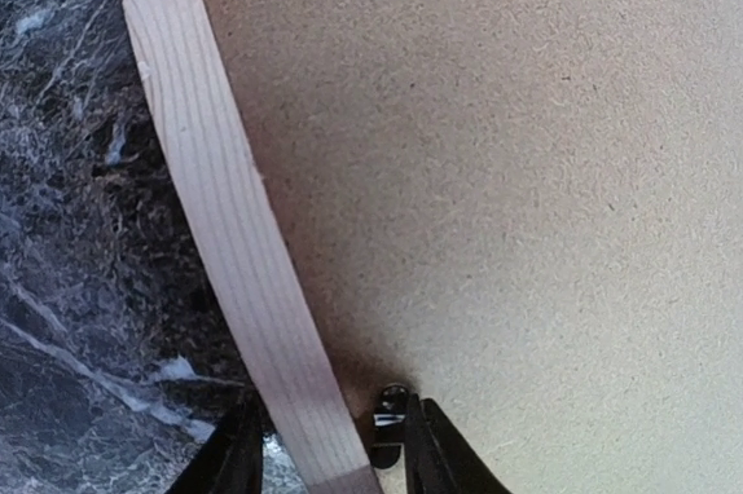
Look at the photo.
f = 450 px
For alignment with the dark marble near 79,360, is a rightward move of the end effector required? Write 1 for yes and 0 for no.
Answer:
0
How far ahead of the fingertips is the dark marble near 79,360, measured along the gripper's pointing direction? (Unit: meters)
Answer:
Around 0.006 meters to go.
